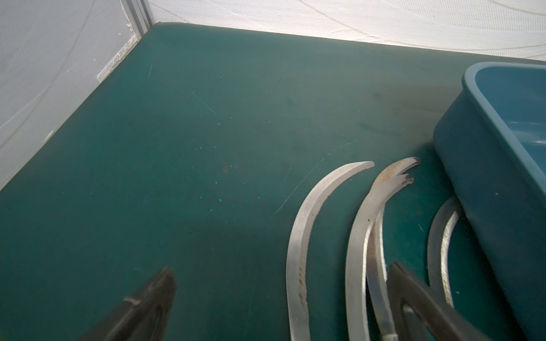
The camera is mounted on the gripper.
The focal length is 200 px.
The point at x=156, y=68 is how far from the camera (cm)? Round it. Tell me briefly. Answer: Somewhere near 29 centimeters.
Depth reading at the point at x=105, y=167 (cm)? Round it. Tell me briefly. Answer: 20 centimeters.
Camera distance of the point at x=352, y=299 (cm)? Round it. Answer in a sentence. Answer: That's 14 centimeters.
Find the depth of the point at x=191, y=216. Measure in cm. Round it. Tell me briefly. Answer: Depth: 17 centimeters.
How much distance lies between the point at x=105, y=167 and the point at x=156, y=68, point to point (cm)? Round it. Tell me briefly. Answer: roughly 16 centimeters
please estimate depth for the point at x=438, y=62
Measure in cm. Round it. Tell me briefly. Answer: Approximately 32 centimeters.
Camera-to-point at x=275, y=274 range (cm)? Round it. Tell me briefly. Answer: Close to 15 centimeters.
